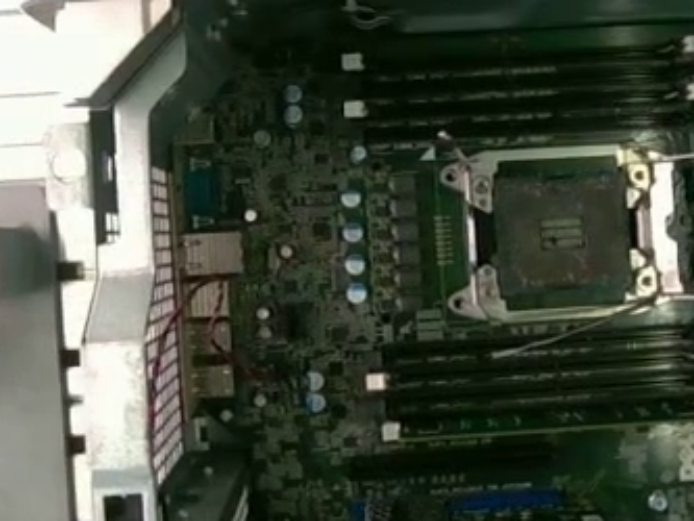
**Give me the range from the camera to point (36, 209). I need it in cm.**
The camera is 37.6 cm from point (36, 209).

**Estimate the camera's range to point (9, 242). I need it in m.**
0.354 m from the camera.

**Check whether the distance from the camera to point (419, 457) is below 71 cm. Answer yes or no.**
Yes.

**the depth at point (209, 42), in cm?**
Roughly 26.5 cm from the viewpoint.

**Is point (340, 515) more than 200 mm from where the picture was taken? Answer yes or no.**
Yes.

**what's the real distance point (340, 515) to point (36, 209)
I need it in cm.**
My estimate is 19.3 cm.

